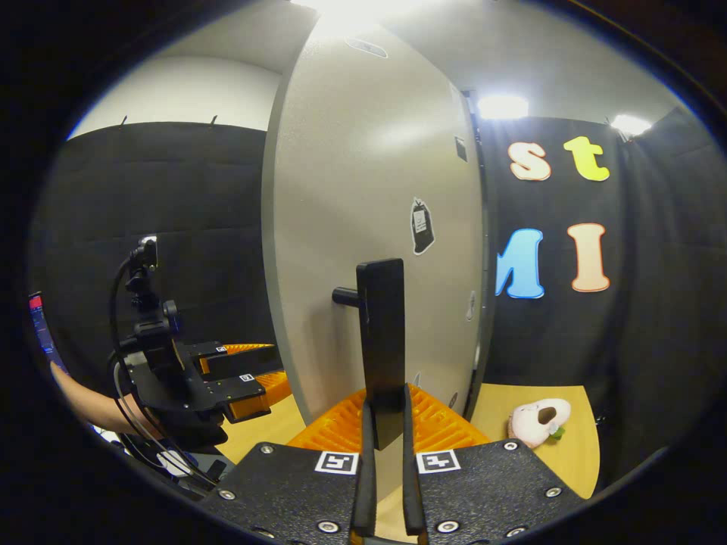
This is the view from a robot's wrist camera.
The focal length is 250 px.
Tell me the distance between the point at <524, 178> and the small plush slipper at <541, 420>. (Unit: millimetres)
1047 mm

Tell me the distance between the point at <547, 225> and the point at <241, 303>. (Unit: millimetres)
1491 mm

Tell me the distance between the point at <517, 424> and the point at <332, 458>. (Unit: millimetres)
617 mm

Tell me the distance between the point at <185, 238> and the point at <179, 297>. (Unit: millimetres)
395 mm

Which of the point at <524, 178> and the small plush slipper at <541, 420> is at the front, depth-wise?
The small plush slipper at <541, 420>

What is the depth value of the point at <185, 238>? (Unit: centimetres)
111.8 cm

